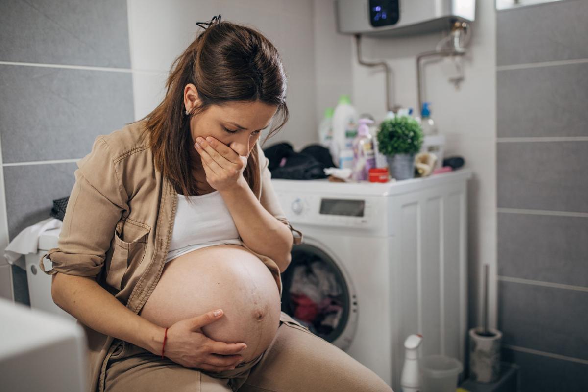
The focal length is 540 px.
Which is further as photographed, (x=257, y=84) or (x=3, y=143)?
(x=3, y=143)

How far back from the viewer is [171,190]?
1154 mm

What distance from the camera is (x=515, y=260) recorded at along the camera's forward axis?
87.2 inches

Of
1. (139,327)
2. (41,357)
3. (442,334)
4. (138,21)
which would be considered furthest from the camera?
(442,334)

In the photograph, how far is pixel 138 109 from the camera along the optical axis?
5.82 feet

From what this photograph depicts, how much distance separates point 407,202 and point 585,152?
774mm

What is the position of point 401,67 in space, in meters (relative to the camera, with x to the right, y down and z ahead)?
(0.49, -0.58, 2.44)

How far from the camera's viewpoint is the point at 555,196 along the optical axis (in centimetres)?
209

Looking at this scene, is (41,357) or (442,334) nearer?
(41,357)

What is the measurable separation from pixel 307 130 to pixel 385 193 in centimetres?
94

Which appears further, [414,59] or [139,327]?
[414,59]

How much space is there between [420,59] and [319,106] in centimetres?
52

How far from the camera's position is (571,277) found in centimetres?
208

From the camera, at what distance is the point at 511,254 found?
2223mm

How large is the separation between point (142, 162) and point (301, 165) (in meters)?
0.92

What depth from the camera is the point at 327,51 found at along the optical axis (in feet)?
8.36

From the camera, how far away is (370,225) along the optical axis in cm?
169

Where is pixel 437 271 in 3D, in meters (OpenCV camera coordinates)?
(0.54, 0.28, 2.02)

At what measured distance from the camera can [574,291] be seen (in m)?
2.08

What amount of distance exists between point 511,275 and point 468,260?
0.19 metres

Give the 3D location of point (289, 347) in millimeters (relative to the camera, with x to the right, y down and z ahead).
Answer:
(-11, 348, 1231)

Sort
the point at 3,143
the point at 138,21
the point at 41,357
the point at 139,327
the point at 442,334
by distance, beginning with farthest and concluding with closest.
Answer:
the point at 442,334 → the point at 138,21 → the point at 3,143 → the point at 139,327 → the point at 41,357

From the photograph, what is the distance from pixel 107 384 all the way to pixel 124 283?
20 cm
